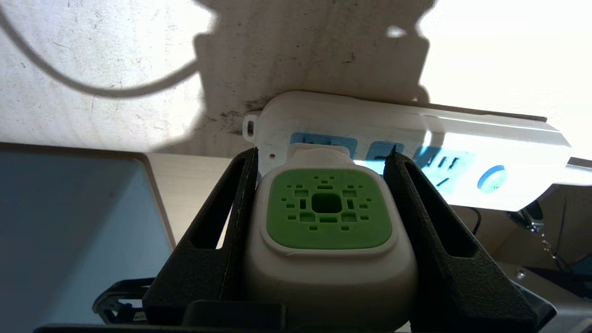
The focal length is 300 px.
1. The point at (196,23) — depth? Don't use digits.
fourteen centimetres
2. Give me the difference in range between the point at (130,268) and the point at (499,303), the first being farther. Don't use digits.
one hundred seven centimetres
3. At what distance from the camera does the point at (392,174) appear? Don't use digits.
eleven centimetres
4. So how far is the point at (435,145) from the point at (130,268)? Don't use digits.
one hundred twenty-six centimetres
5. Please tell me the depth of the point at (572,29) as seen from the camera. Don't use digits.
fourteen centimetres
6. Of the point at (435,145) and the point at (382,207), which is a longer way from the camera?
the point at (435,145)
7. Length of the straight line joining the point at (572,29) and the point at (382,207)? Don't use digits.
fourteen centimetres
